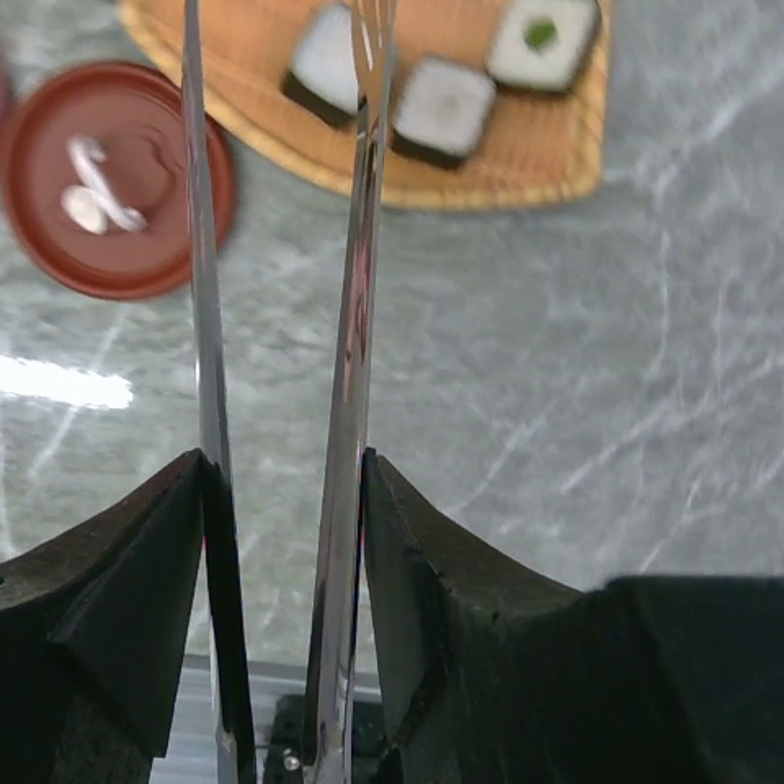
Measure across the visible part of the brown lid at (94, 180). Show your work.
Actual size ~ 10.9 cm
Opposite edges: (89, 64), (99, 296)
Size in the image = sqrt((99 - 89)**2 + (296 - 64)**2) = 232 px
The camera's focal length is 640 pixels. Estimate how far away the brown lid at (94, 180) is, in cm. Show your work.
Distance = focal length * actual size / size in the image = 640 * 10.9 / 232 = 30.1 cm
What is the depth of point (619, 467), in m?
0.386
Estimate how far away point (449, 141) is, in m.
0.297
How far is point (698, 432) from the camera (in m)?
0.384
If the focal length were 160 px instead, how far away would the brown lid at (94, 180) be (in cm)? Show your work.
Distance = focal length * actual size / size in the image = 160 * 10.9 / 232 = 7.5 cm
